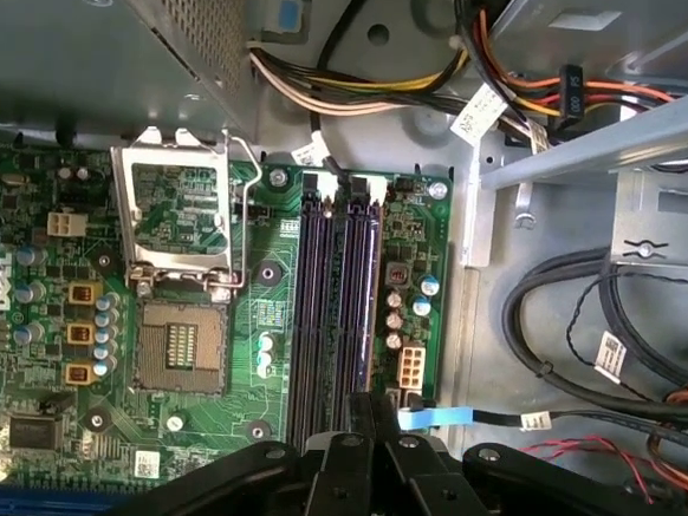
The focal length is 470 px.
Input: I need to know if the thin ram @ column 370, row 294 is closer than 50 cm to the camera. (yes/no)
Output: Yes.
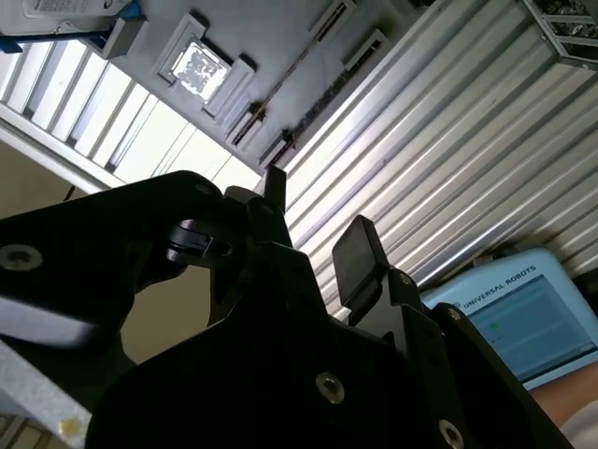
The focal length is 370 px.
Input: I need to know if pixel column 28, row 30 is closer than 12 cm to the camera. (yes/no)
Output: No.
